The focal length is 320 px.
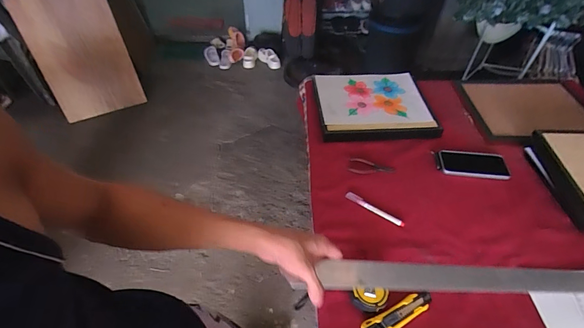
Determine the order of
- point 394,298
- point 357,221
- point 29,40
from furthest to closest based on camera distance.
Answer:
point 29,40
point 357,221
point 394,298

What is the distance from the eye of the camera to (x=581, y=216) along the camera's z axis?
68.7 cm

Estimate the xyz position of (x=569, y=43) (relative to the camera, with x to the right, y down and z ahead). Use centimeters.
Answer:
(141.6, -61.6, 161.6)

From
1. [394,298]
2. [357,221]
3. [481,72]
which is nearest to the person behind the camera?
[394,298]

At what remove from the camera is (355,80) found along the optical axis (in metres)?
1.004

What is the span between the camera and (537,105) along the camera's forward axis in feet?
2.942

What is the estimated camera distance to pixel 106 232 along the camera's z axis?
0.383 m

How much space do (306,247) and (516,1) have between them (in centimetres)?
147.5

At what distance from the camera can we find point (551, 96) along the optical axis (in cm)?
87.8

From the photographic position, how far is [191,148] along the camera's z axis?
79.53 inches

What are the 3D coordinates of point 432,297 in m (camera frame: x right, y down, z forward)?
(0.257, 0.245, 0.579)

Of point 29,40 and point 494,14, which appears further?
point 29,40

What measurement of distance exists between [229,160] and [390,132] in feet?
4.000

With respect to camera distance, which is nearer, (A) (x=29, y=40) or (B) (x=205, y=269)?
(B) (x=205, y=269)

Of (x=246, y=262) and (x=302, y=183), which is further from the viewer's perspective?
(x=302, y=183)

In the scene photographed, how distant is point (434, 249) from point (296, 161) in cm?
124.8

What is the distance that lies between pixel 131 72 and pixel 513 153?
7.536 ft

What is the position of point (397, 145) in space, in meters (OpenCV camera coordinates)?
(0.283, -0.049, 0.848)

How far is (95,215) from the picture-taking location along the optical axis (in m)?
0.364

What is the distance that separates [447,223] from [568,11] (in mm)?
1245

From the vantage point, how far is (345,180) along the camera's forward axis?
772 millimetres

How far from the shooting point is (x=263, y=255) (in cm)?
41.9

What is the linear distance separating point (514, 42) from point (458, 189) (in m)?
1.876
